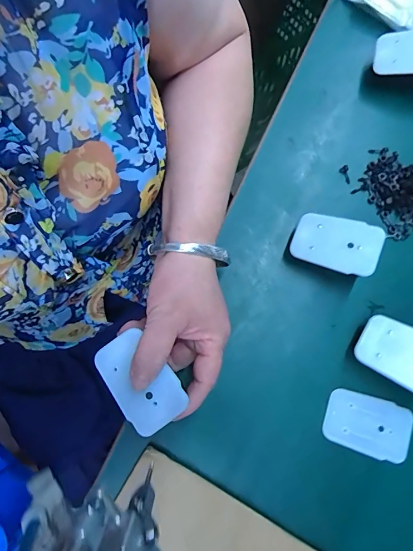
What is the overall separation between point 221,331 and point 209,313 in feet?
0.057

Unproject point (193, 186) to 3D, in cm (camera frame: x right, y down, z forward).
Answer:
(-1.0, -6.7, 27.1)

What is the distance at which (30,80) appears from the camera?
17.6 centimetres

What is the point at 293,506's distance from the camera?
289mm

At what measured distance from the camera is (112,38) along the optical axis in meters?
0.198

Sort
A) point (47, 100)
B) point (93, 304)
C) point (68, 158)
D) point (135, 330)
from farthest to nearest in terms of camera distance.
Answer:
point (93, 304) → point (135, 330) → point (68, 158) → point (47, 100)

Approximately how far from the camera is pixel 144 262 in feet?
1.227

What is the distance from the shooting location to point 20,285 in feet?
0.770

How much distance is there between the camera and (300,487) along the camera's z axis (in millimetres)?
293

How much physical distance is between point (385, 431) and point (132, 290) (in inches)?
10.54

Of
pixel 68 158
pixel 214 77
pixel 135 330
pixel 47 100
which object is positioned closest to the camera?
pixel 47 100

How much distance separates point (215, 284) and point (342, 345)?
0.137 metres

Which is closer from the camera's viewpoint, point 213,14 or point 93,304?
point 213,14

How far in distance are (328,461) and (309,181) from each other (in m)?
0.250

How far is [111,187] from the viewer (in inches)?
9.62

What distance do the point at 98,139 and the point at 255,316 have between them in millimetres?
197

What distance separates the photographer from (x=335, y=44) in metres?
0.378

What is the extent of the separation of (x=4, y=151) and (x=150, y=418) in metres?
0.192

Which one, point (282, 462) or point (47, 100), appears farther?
point (282, 462)

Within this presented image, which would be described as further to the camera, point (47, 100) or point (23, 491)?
point (23, 491)

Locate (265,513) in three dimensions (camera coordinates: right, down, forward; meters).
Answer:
(0.047, 0.191, 0.289)

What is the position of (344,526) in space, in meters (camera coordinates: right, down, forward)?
(0.108, 0.197, 0.284)

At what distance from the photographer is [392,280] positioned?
330 millimetres
